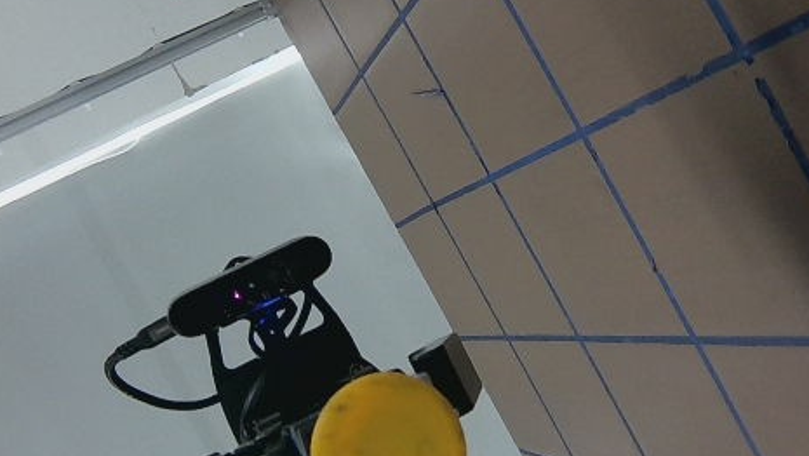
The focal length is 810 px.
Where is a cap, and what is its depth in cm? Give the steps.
Position in the image: (390, 453)
Edge pixels: (310, 453), (467, 453)
Apparent size = 467 − 310 = 157 px
True size ≈ 3.9 cm
Distance = focal length × true size ÷ apparent size = 810 × 3.9 ÷ 157 = 20.1 cm
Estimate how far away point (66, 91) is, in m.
1.465
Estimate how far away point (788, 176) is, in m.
0.603
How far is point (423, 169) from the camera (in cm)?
124.8
